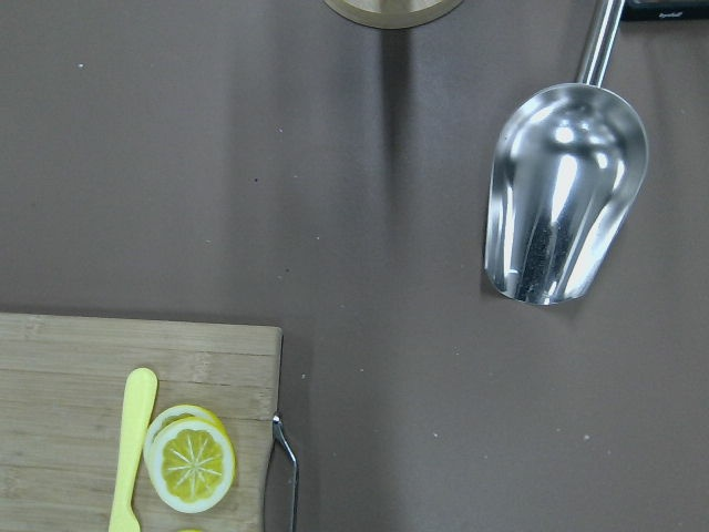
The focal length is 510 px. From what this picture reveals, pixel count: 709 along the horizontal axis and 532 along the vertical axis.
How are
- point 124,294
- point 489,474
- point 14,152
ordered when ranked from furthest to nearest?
point 14,152
point 124,294
point 489,474

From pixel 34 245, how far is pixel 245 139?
0.191 m

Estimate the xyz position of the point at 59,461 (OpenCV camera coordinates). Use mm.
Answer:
(-213, 143, 368)

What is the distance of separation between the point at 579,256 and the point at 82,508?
391mm

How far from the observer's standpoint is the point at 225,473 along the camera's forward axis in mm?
341

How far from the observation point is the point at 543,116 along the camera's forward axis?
354 millimetres

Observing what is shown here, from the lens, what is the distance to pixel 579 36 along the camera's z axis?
39.7 cm

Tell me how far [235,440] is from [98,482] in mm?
104

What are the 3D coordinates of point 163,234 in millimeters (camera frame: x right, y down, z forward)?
(-151, -24, 404)

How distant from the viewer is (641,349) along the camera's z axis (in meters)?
0.361

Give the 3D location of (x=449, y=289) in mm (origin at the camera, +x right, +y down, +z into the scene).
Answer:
(70, 19, 379)

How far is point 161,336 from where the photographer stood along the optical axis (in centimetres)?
37.6

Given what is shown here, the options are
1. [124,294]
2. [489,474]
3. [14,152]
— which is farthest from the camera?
[14,152]

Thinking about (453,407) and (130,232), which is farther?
(130,232)

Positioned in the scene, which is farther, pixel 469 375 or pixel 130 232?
pixel 130 232

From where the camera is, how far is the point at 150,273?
0.401m

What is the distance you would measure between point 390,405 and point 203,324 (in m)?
0.149

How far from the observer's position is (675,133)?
380 mm

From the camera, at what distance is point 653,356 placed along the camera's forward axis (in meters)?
0.360

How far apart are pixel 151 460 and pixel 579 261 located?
32.3 centimetres

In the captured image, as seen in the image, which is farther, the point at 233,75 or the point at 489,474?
the point at 233,75

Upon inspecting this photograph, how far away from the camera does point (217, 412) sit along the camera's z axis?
363 millimetres

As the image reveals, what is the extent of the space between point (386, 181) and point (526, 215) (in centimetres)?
10.8
